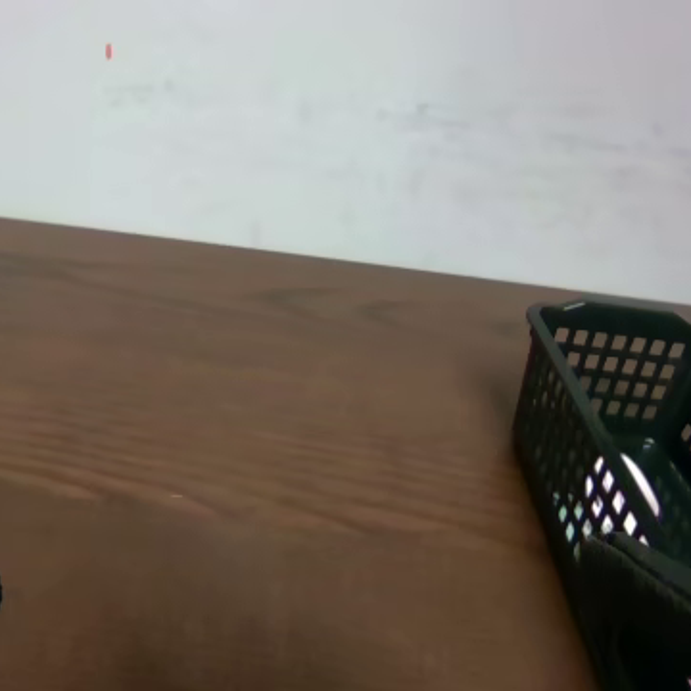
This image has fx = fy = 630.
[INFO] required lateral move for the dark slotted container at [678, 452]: right
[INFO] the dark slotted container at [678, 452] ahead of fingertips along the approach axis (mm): 252
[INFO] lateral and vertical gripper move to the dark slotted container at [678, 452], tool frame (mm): right: 252 / down: 160
